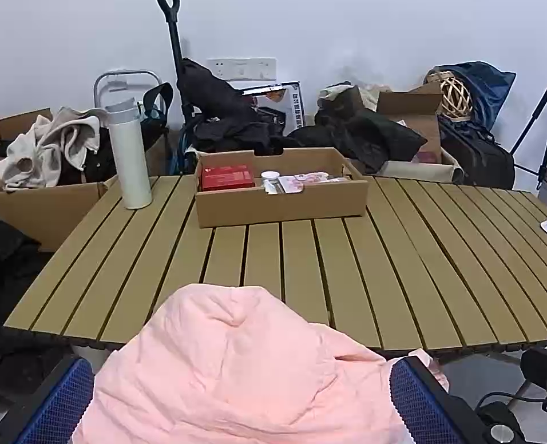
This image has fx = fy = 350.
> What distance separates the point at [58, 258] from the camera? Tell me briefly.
21 inches.
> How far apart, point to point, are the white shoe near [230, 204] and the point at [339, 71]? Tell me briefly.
I'd need a view that shows the white shoe, and this one doesn't.
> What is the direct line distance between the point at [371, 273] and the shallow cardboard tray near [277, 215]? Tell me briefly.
I'd say 8 inches.
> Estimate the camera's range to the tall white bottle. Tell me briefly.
Depth: 25 inches.
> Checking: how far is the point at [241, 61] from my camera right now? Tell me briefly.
48 inches from the camera.
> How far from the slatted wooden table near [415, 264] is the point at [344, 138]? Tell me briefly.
They're about 17 inches apart.
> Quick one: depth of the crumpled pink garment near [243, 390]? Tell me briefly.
I'd say 11 inches.
